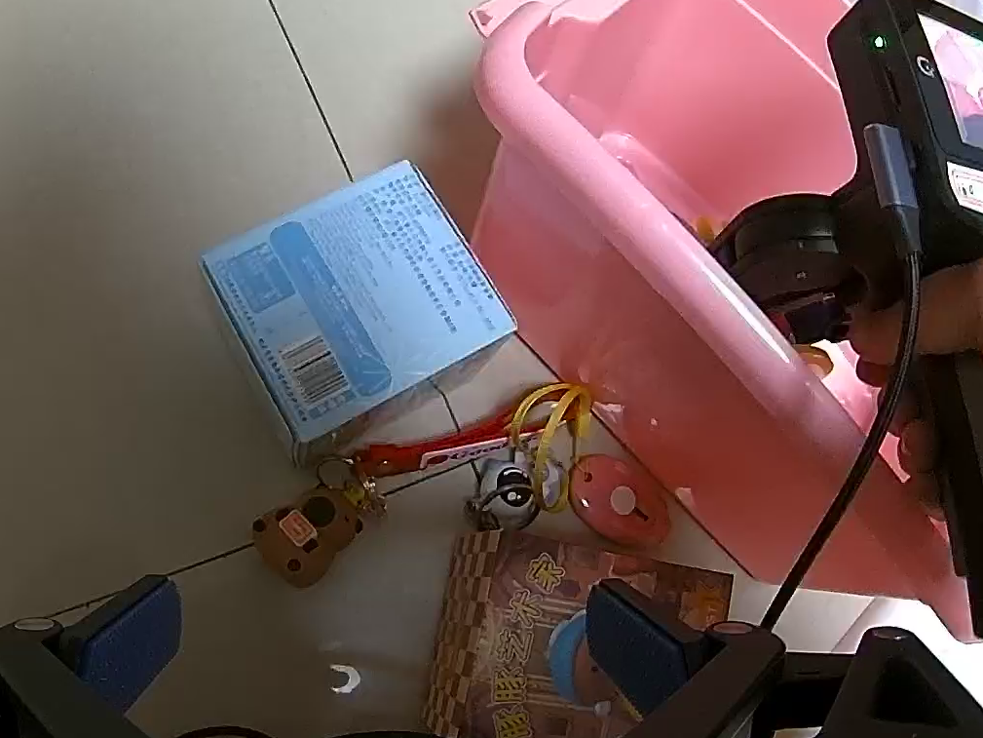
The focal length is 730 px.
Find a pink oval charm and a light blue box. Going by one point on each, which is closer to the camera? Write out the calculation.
Pink oval charm: pixel (617, 502), depth ~ 31.9 cm
Light blue box: pixel (354, 298), depth ~ 25.9 cm
Compare the depths: 25.9 < 31.9
Closer: light blue box
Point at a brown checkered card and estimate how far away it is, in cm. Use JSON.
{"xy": [529, 630], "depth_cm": 25.0}
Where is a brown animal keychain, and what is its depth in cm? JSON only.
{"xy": [305, 527], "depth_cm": 28.2}
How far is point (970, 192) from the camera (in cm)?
13.0
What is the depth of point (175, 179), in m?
0.339
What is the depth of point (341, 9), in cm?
37.6
